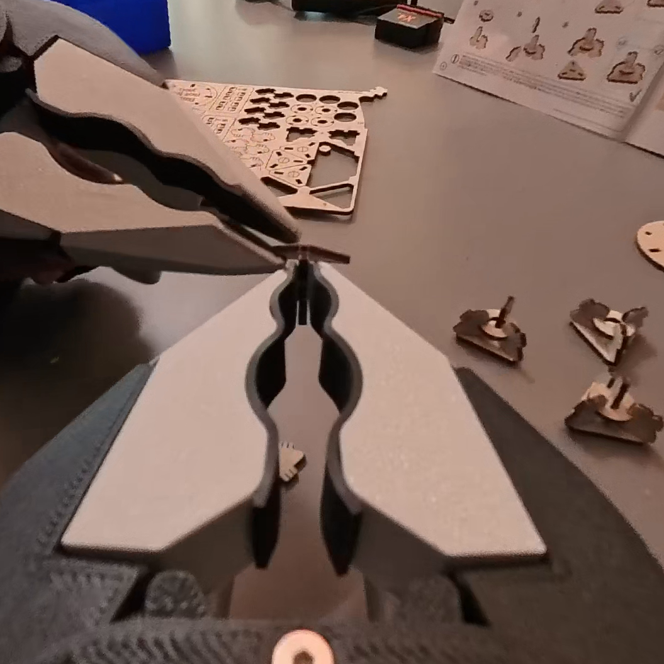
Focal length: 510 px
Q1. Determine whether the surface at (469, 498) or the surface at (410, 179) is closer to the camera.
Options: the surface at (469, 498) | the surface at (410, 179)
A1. the surface at (469, 498)

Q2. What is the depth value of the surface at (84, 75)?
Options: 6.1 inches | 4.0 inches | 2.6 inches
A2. 6.1 inches

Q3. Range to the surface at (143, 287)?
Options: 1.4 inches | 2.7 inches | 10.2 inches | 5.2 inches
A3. 10.2 inches

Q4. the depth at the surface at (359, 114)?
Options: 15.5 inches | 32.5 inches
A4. 15.5 inches

